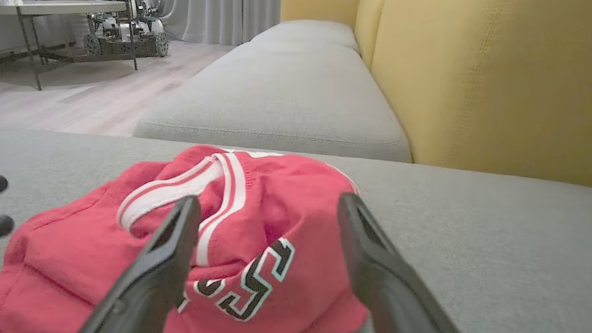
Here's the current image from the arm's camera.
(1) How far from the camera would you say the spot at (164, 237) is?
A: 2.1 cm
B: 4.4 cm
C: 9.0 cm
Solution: C
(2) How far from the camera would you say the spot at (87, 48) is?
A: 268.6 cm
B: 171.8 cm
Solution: A
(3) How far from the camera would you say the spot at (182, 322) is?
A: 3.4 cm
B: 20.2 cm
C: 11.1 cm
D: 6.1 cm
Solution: B
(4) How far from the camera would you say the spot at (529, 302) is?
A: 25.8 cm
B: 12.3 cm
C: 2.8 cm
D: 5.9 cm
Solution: A
